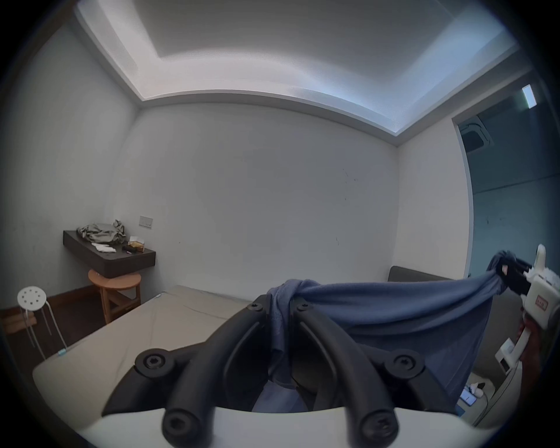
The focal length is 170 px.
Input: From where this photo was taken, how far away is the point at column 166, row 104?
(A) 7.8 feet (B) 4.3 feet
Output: B
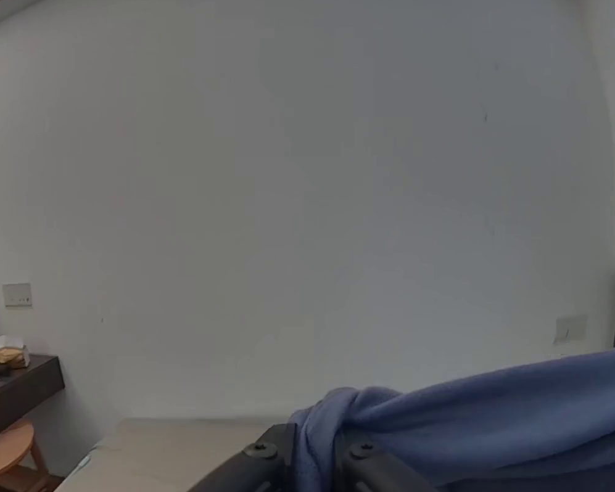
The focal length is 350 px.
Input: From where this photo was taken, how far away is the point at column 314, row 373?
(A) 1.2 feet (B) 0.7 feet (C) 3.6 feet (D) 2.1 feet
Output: C
